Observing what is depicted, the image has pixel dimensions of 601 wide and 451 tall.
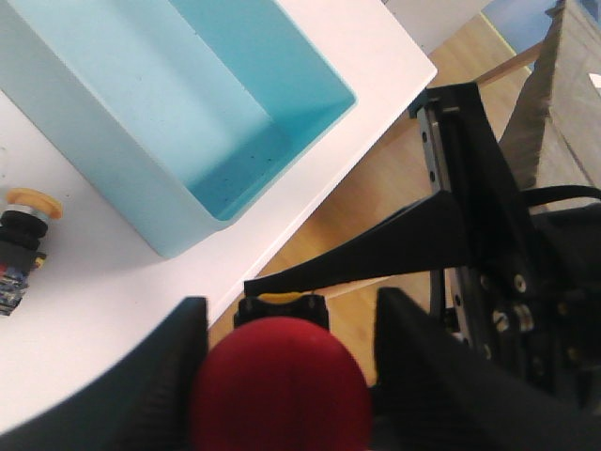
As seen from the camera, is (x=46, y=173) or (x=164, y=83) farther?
(x=164, y=83)

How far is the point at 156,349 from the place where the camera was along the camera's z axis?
9.4 cm

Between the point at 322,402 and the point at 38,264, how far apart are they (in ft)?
0.907

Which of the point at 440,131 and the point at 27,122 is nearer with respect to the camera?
the point at 440,131

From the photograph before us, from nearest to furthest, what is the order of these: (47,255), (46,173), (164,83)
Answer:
(47,255) → (46,173) → (164,83)

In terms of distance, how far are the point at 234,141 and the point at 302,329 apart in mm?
391

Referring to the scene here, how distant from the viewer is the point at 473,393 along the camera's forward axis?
3.06 inches

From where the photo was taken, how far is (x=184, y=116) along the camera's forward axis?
449mm

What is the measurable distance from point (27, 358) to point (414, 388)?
29.7 centimetres

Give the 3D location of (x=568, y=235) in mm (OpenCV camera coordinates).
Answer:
(90, 10, 157)

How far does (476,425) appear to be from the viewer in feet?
0.233

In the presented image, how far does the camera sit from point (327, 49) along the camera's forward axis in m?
0.653

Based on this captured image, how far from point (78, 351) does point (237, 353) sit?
10.68 inches

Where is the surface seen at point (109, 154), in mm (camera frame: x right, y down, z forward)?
(-136, -35, 328)

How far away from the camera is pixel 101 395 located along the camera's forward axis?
0.260ft

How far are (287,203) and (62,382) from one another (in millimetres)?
263

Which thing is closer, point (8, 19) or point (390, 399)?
point (390, 399)

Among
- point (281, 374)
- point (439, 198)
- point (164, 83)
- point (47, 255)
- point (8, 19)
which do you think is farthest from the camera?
point (164, 83)

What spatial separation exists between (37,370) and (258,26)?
14.44 inches

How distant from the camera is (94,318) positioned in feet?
1.104

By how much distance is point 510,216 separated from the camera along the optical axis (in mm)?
148

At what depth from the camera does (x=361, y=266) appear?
155mm

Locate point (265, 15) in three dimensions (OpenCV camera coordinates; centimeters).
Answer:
(-3.7, -19.3, 47.3)
